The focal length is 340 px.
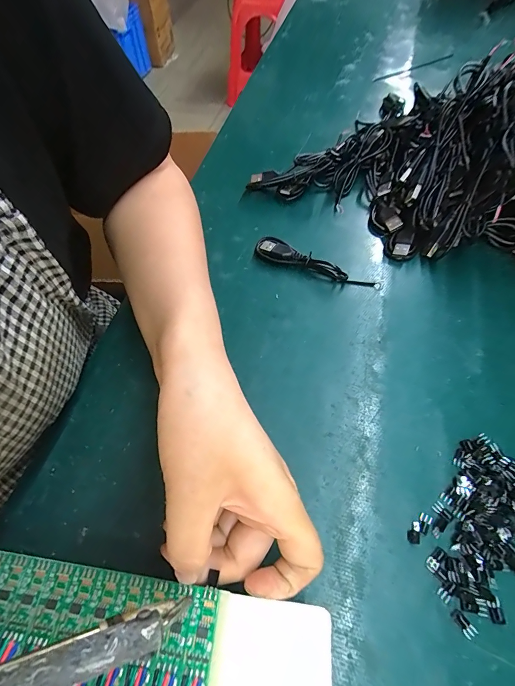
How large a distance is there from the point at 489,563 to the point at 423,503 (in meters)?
0.041

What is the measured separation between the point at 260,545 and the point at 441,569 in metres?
0.107

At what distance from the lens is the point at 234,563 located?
0.530 feet

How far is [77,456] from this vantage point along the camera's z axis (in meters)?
0.219

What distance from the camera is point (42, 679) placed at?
9.9 centimetres

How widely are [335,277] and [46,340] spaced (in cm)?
22.9

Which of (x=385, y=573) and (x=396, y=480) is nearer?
(x=385, y=573)

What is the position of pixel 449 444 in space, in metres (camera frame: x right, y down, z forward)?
(0.126, 0.069, 0.230)

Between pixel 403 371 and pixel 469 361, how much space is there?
0.172 ft

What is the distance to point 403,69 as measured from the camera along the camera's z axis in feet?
1.771

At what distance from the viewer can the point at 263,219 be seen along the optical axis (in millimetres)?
351

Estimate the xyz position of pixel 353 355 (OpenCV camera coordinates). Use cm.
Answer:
(7.2, 1.1, 26.6)

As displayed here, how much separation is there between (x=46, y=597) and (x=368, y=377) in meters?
0.232

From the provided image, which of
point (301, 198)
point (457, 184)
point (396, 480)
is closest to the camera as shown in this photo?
point (396, 480)

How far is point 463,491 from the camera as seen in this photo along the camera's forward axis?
20.9cm

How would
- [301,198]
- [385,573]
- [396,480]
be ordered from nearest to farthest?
[385,573] < [396,480] < [301,198]

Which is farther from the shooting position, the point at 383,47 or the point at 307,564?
the point at 383,47

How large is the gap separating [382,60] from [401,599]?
0.667 m

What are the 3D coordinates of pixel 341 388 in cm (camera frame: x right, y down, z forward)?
(6.0, 3.5, 25.1)

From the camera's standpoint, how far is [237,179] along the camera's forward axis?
0.391m

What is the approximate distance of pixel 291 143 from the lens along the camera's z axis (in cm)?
42.5

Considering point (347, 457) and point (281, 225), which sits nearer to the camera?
point (347, 457)

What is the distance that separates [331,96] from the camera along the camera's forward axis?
1.652 ft
